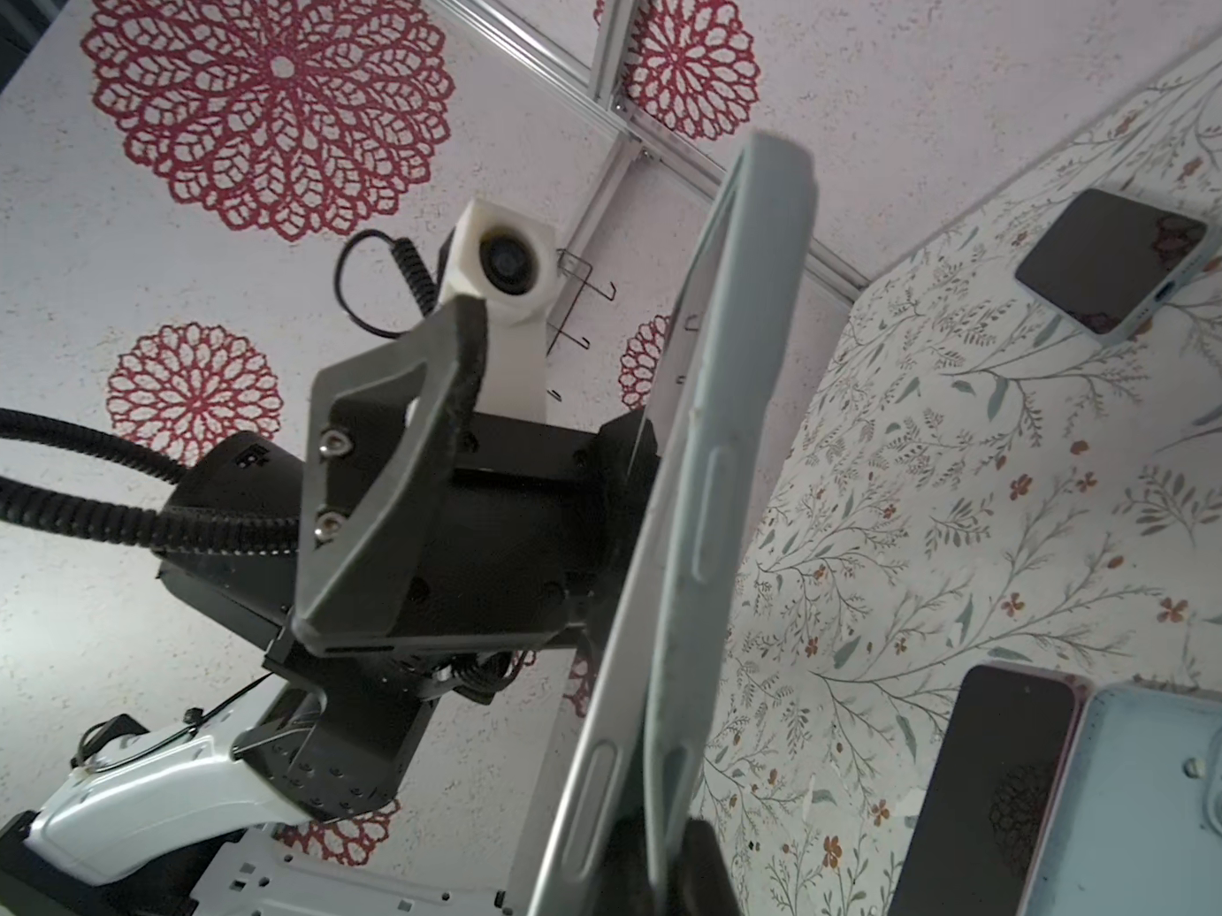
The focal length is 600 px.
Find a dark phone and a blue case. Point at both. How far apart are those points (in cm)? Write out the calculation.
Dark phone: at (1010, 720), depth ≈ 29.8 cm
Blue case: at (1151, 896), depth ≈ 22.0 cm
Gap across the image ≈ 3.8 cm
Depth gap = 29.8 − 22.0 = 7.8 cm
Straight-line distance = √(gap across the image² + depth gap²) = √(3.8² + 7.8²) = 8.7 cm
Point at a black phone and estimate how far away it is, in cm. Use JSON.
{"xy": [1116, 252], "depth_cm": 38.2}
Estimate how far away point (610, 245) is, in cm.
78.9
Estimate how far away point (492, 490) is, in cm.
18.6
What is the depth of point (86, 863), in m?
0.336
